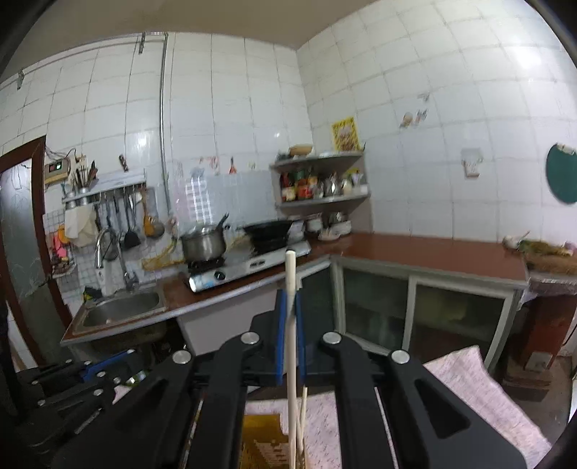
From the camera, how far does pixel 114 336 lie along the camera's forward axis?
0.681 meters

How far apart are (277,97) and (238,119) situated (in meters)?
0.476

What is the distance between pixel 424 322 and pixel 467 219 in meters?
0.711

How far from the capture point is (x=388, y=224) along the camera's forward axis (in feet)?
5.129

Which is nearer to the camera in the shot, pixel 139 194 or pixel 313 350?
pixel 313 350

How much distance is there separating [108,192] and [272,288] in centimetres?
113.4

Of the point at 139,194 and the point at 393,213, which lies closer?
the point at 139,194

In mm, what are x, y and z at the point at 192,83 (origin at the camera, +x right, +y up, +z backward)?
(-730, 1146, -1250)

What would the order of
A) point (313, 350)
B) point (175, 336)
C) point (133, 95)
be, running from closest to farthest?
point (313, 350) < point (175, 336) < point (133, 95)

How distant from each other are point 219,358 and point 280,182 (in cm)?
175.9

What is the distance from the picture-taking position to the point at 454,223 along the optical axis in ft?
3.731

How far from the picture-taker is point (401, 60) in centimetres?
105.7

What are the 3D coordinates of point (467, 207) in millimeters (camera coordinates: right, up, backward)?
(1099, 185, -1046)

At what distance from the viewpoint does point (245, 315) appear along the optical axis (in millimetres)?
1082

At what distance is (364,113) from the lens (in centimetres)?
146.7

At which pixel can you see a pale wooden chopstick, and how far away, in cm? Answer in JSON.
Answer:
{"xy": [291, 343], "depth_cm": 11.4}

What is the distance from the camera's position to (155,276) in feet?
3.982

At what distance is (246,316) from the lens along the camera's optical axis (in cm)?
108.5
